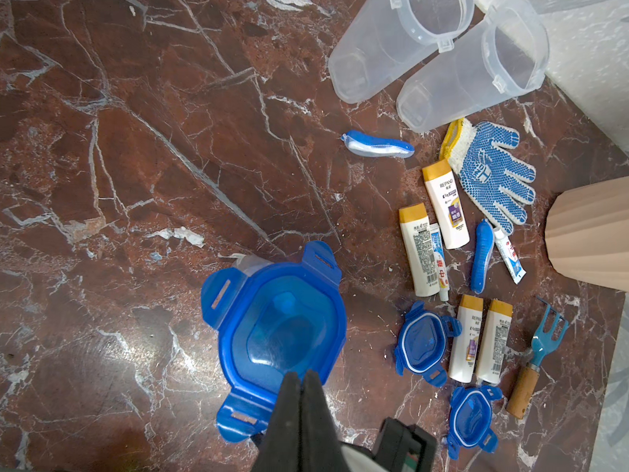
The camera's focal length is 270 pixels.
how much farther is point (452, 105) compared to point (23, 355)
[cm] A rough figure will do.
Answer:
by 9 cm
Is a blue lid visible? (Y/N)
Answer:
Y.
